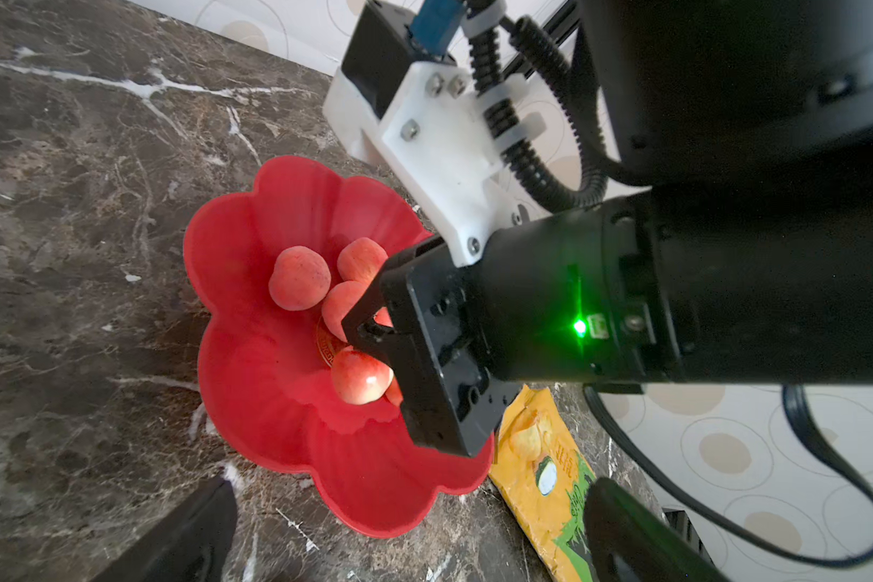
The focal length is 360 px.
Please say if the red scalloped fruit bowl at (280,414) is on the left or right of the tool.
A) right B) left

B

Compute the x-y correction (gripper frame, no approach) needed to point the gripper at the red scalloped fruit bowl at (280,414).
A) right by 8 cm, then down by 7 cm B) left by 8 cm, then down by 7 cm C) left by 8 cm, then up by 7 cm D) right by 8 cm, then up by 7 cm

B

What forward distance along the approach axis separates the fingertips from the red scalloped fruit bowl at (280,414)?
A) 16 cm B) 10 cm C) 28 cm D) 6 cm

B

